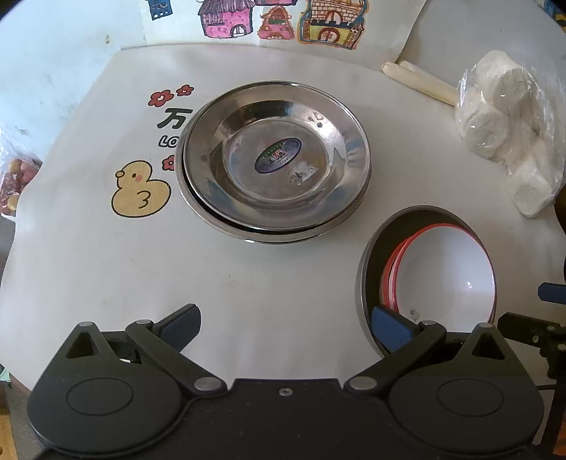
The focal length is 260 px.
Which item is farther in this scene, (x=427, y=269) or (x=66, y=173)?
(x=66, y=173)

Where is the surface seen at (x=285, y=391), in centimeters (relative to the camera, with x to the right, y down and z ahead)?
(0.0, 3.5, 5.6)

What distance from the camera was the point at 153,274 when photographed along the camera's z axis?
197 millimetres

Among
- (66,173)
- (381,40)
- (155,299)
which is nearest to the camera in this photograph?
(155,299)

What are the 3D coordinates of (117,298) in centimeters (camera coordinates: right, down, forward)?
(-14.2, 4.6, 18.7)

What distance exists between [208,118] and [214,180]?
0.065m

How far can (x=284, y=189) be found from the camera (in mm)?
220

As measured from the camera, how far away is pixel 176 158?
0.196 meters

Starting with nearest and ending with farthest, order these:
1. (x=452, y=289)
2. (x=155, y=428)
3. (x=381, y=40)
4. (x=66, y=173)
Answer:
(x=155, y=428) → (x=452, y=289) → (x=66, y=173) → (x=381, y=40)

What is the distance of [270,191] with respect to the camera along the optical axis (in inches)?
8.58

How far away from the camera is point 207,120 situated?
0.698 feet

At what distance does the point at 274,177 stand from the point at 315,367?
0.160 m

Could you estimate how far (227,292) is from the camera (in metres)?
0.199

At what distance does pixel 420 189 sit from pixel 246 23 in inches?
12.17

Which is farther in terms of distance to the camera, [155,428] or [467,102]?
[467,102]

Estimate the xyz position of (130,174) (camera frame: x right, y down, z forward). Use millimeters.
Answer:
(-153, -68, 222)

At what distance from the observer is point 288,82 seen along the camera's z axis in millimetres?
226

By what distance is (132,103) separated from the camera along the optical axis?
0.250 meters

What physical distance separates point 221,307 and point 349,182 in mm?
142

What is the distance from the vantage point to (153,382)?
5.4cm

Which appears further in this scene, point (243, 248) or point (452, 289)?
point (243, 248)

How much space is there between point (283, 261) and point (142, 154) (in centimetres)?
17.9

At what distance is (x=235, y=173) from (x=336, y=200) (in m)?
0.089
